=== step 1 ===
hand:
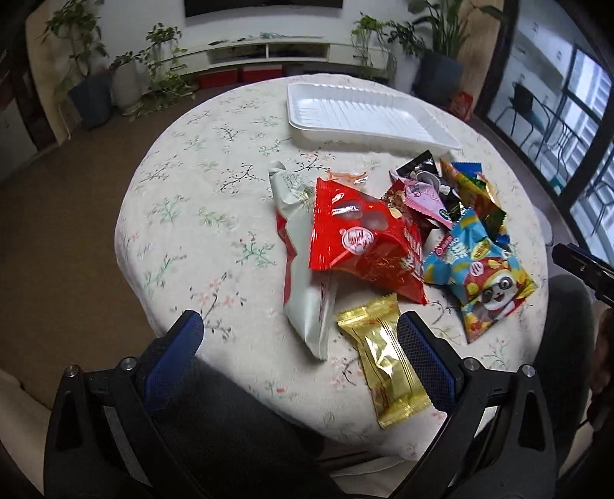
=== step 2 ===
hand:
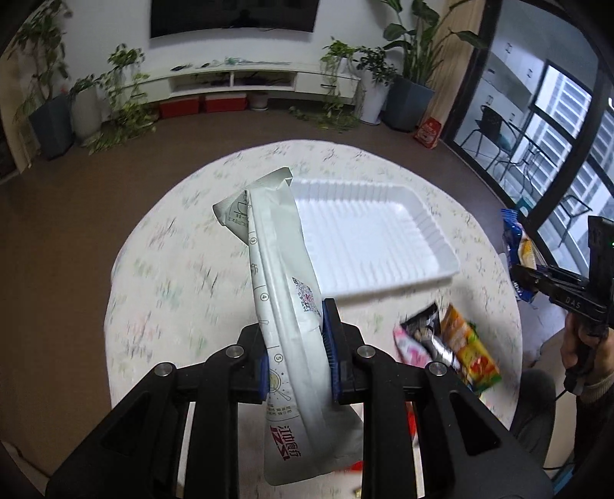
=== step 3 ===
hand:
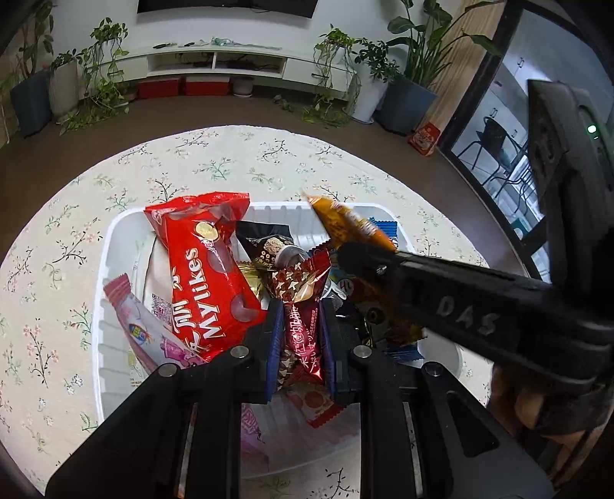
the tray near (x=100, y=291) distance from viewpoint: 13 centimeters
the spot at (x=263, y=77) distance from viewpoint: 153 centimeters
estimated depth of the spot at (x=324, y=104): 157 centimeters
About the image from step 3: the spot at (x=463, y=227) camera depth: 140 centimeters
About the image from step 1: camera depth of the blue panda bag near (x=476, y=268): 16 centimeters
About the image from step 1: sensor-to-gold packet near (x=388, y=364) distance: 14 centimeters
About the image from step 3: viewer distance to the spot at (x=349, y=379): 7 centimeters
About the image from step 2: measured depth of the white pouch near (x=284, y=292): 10 centimeters
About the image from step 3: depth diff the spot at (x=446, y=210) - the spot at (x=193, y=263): 127 centimeters
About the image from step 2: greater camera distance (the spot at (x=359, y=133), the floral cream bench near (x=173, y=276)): The spot at (x=359, y=133)
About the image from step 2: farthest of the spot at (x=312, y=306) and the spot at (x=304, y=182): The spot at (x=304, y=182)
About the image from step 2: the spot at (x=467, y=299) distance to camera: 32 centimeters
